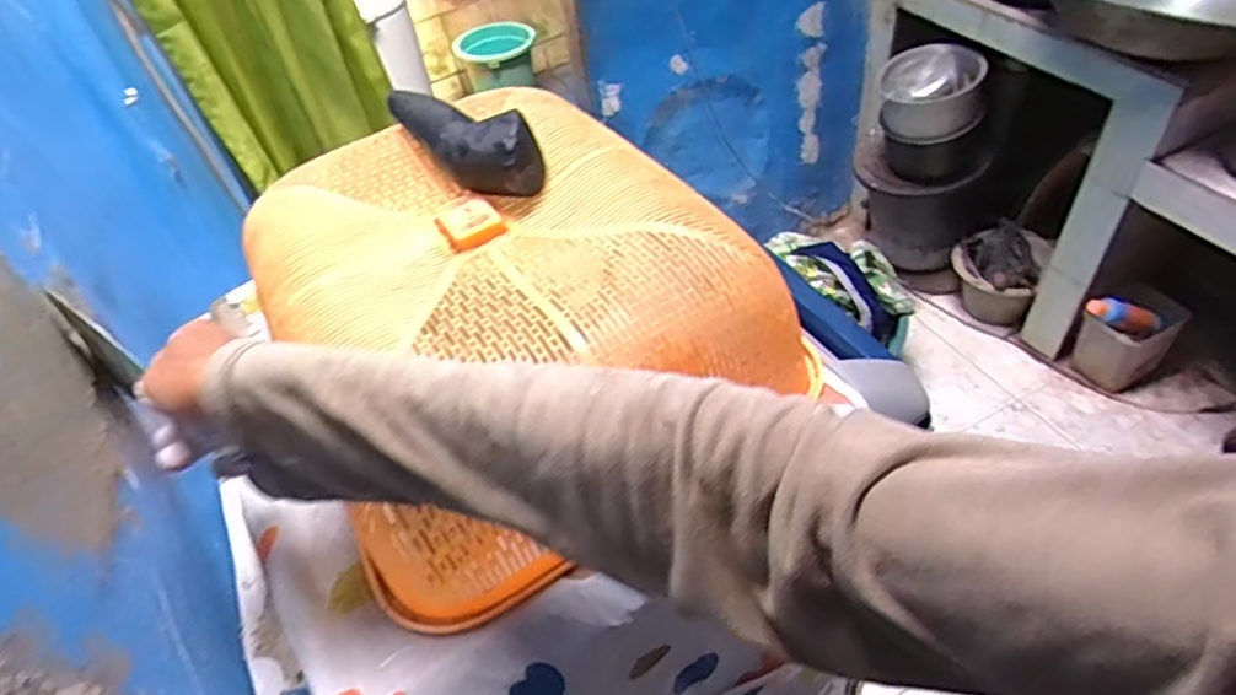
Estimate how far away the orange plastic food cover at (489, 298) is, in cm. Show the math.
Opposite edges: (350, 520), (802, 330)
True size ~ 36.0 cm
Size in pixels = sqrt((802 - 350)**2 + (520 - 330)**2) = 490 px
Focal length ~ 740 px
Depth = focal length * true size / size in pixels = 740 * 36.0 / 490 = 54.4 cm
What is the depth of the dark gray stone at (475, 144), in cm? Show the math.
Opposite edges: (391, 114), (536, 139)
True size ~ 11.2 cm
Size in pixels = sqrt((536 - 391)**2 + (139 - 114)**2) = 147 px
Depth = focal length * true size / size in pixels = 740 * 11.2 / 147 = 56.4 cm
